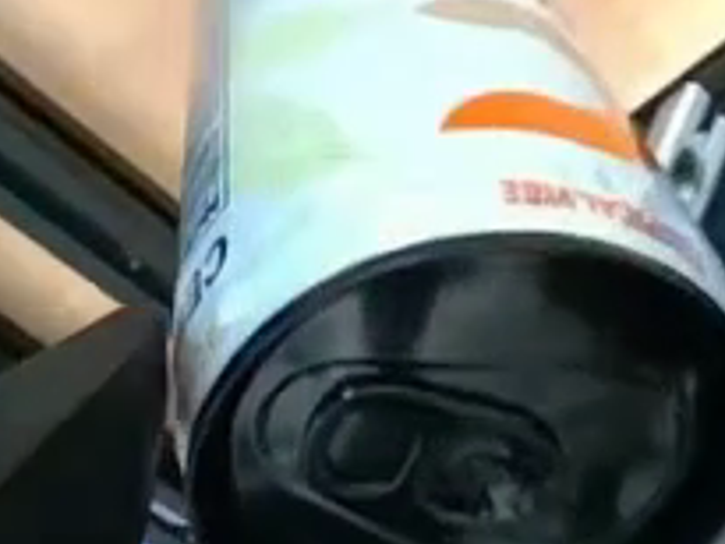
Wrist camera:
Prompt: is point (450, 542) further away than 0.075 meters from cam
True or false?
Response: true

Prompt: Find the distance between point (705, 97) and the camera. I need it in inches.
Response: 10.6 inches

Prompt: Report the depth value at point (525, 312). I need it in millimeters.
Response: 98 millimeters

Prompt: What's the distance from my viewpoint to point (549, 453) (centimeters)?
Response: 10.5 centimeters

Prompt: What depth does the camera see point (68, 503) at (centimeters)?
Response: 8.3 centimeters

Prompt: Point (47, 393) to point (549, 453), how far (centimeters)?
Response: 4.5 centimeters

